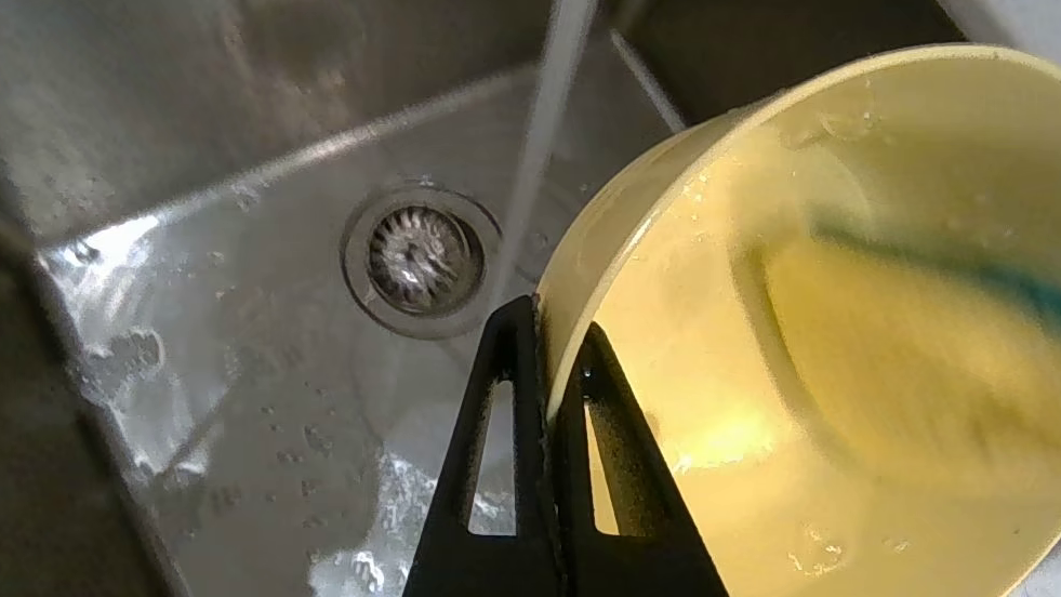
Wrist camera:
- Against the drain strainer, is the yellow bowl located at (944, 142) nearer to or farther from the camera? Pick closer or farther.
[A] closer [B] farther
- [A] closer
- The yellow bowl located at (944, 142) stays put; if you carried the drain strainer there, would you move it right or left across the image?
[A] right [B] left
- [A] right
- Is the drain strainer less than 7 cm in width?
[A] No [B] Yes
- [A] No
